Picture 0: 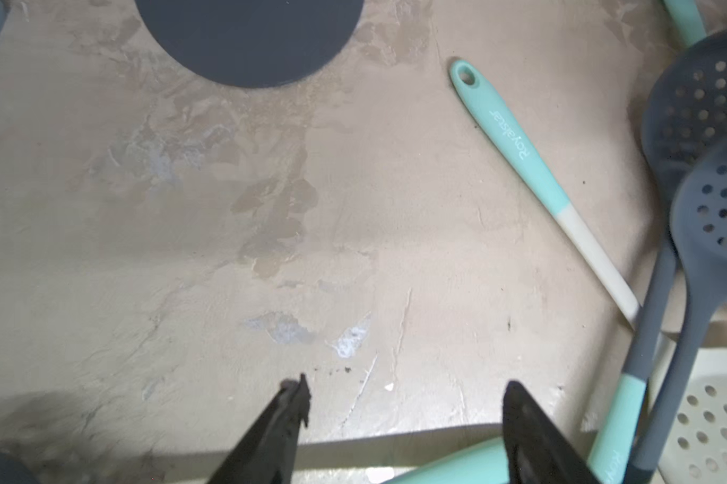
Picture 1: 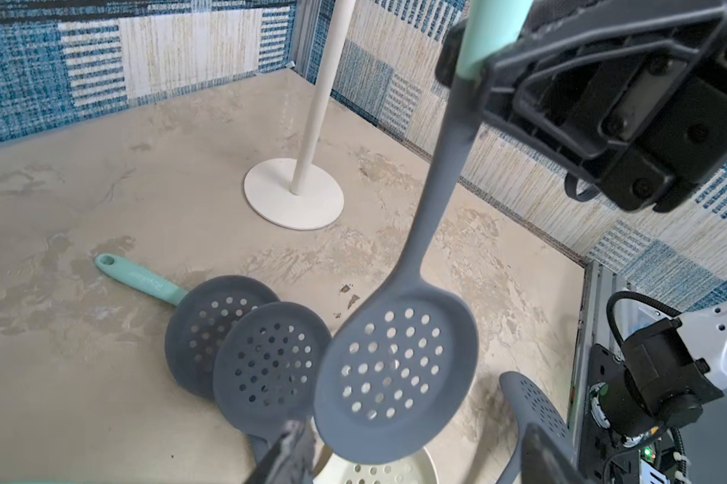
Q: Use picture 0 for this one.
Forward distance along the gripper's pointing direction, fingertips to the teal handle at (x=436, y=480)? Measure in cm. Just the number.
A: 4.1
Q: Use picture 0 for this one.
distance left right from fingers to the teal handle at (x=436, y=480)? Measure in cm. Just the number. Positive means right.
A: 1.7
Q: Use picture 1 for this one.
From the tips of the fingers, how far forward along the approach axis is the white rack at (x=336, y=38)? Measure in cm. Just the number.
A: 38.4
